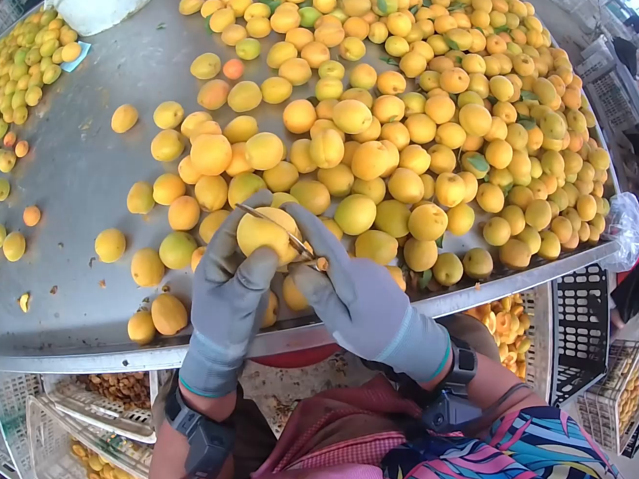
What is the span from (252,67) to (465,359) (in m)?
0.52

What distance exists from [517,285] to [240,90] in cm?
47.4

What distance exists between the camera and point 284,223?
21.9cm

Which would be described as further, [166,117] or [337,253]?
[166,117]

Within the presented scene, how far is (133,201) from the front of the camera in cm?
33.2

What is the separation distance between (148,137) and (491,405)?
1.866 feet

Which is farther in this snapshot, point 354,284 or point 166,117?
point 166,117

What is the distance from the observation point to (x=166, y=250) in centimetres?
32.6

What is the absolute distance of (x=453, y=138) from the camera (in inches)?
15.30

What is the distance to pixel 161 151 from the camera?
13.77 inches

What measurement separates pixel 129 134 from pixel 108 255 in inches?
7.54

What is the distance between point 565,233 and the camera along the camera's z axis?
15.16 inches

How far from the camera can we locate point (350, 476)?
198mm

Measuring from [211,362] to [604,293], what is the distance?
1.06m

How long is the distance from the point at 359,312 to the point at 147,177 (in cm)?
35.3

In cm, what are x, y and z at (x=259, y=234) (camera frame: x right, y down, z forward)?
(-4.4, -0.4, 21.7)

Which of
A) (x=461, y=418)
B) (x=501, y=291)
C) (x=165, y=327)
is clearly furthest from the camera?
(x=501, y=291)

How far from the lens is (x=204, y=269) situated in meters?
0.23

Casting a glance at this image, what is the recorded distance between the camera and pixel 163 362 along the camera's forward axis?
11.59 inches

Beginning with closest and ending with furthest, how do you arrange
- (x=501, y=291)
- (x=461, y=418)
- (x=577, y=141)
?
(x=461, y=418) < (x=501, y=291) < (x=577, y=141)

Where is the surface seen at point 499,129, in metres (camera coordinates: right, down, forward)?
(0.275, -0.175, 0.379)

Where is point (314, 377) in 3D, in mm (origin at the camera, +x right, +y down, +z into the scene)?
(-13, 362, 727)

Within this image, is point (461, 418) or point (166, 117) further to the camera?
point (166, 117)
